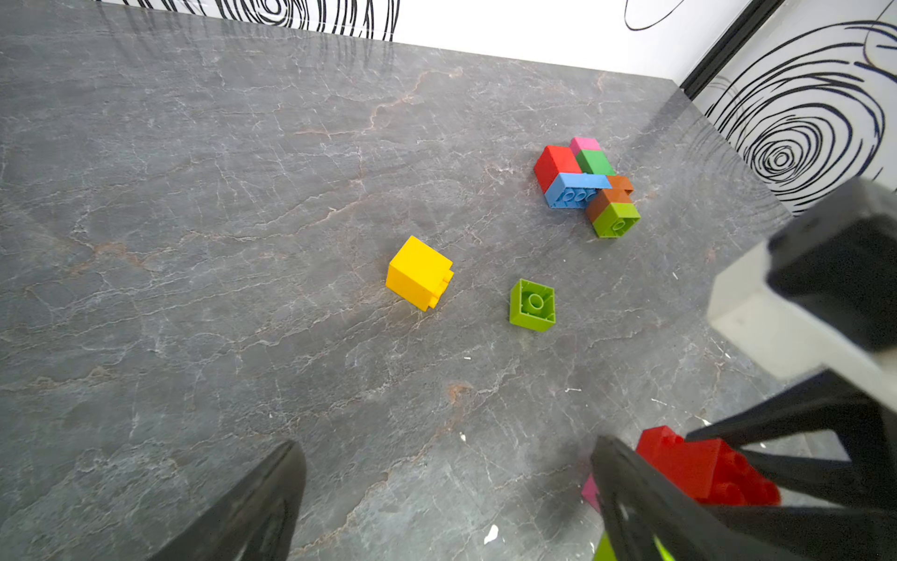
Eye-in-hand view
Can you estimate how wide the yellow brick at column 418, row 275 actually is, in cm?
4.4 cm
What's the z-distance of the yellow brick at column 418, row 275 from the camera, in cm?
23.0 cm
